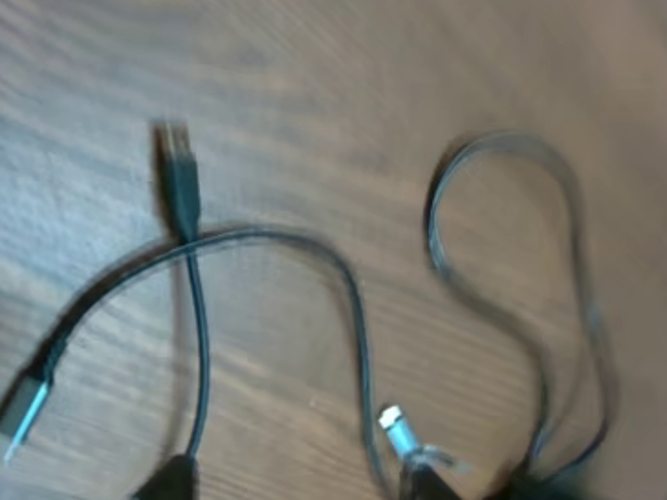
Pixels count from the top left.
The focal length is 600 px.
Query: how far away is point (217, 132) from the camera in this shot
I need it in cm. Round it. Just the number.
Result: 24
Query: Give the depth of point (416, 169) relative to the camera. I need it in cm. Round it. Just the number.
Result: 32
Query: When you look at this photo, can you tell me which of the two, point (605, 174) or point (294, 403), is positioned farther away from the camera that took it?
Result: point (605, 174)
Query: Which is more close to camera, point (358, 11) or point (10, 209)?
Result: point (10, 209)
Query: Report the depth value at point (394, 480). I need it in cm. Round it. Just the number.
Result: 32
